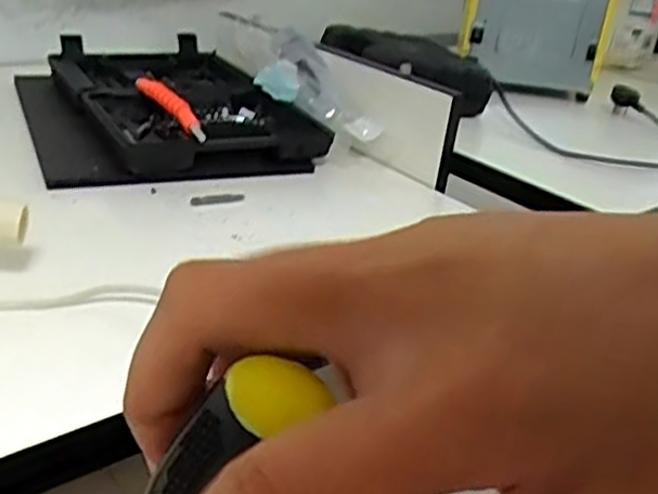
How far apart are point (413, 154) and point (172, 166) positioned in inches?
9.48

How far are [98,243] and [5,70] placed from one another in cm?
42.8

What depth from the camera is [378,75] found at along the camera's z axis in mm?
744

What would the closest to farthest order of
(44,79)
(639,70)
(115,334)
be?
1. (115,334)
2. (44,79)
3. (639,70)

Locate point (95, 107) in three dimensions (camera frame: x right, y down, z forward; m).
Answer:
(-0.222, -0.133, 0.700)

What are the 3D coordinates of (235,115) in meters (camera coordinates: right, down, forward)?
(-0.099, -0.140, 0.781)

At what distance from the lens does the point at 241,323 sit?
134 mm

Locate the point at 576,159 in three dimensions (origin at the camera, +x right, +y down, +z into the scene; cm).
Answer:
(27.6, -9.8, 82.7)

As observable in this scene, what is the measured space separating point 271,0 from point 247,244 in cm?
63.8

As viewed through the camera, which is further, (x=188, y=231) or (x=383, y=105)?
(x=383, y=105)

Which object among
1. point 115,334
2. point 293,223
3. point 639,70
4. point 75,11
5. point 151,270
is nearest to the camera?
point 115,334

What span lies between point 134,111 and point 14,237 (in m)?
0.30

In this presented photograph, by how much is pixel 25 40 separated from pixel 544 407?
3.165ft

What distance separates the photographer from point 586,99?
106.2cm

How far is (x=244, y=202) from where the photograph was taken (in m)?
0.64

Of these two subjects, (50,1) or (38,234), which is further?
(50,1)

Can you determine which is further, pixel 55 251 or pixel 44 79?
pixel 44 79

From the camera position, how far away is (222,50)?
2.972 feet

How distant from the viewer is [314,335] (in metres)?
0.14

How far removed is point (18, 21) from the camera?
92.5 centimetres

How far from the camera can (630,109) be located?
1.01 m

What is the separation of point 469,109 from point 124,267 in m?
0.55

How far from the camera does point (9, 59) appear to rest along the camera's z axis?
0.95 metres
